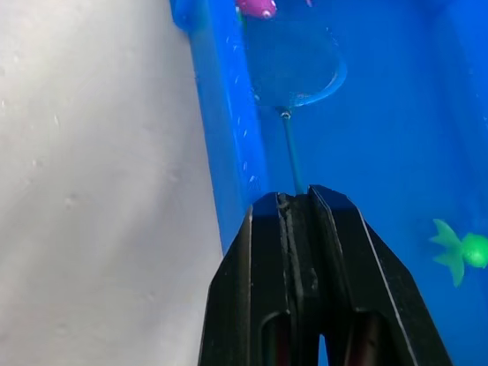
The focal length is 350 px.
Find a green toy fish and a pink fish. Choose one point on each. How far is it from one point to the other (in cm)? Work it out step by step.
Green toy fish: at (474, 250), depth ≈ 18.8 cm
Pink fish: at (254, 3), depth ≈ 18.1 cm
Difference in the image plane ≈ 17.9 cm
Depth difference = 18.8 − 18.1 = 0.7 cm
Straight-line distance = √(difference in the image plane² + depth difference²) = √(17.9² + 0.7²) = 17.9 cm
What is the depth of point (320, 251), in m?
0.070
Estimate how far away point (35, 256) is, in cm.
14.2
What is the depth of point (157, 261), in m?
0.155
